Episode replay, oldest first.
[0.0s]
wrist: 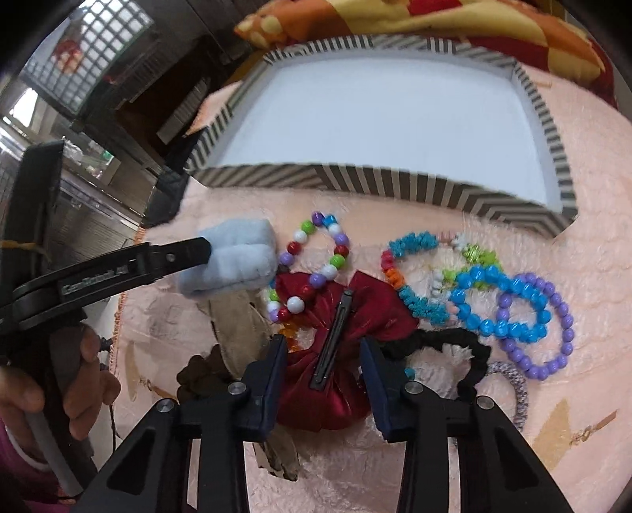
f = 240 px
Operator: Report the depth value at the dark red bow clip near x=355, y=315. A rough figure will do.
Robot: About 13 cm
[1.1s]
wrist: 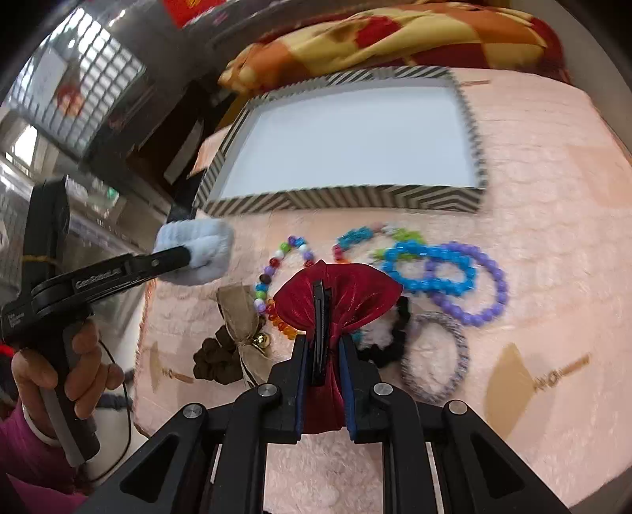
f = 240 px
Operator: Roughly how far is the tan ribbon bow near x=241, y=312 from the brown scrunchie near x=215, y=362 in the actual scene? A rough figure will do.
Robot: About 5 cm
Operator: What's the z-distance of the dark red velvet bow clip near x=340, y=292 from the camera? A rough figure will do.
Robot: About 13 cm
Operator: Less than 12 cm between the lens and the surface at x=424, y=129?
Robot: No
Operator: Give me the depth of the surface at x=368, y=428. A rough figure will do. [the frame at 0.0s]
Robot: About 12 cm
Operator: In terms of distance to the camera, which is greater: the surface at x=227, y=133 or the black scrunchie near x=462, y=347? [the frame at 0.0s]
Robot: The surface at x=227, y=133
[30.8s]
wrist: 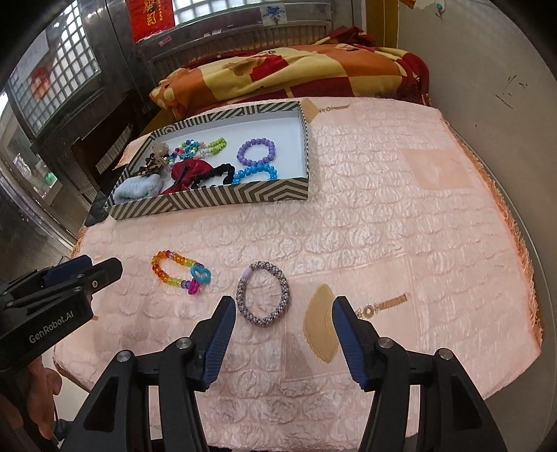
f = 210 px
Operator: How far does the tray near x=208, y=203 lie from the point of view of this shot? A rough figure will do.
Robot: About 26 cm
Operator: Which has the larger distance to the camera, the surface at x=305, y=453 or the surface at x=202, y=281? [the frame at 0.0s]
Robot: The surface at x=202, y=281
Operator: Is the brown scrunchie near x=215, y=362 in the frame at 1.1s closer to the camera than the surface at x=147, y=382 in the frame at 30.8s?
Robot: No
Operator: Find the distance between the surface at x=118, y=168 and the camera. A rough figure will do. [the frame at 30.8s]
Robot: About 37 cm
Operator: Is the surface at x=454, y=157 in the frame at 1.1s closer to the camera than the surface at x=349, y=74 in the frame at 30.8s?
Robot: Yes
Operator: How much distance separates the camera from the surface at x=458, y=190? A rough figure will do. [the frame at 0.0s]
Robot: About 12 cm
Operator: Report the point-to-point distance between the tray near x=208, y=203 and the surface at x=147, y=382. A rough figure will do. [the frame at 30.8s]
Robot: About 23 cm
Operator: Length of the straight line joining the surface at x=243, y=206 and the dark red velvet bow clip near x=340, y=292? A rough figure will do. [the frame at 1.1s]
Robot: About 18 cm
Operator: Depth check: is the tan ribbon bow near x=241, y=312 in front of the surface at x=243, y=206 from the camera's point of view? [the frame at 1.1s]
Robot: Yes
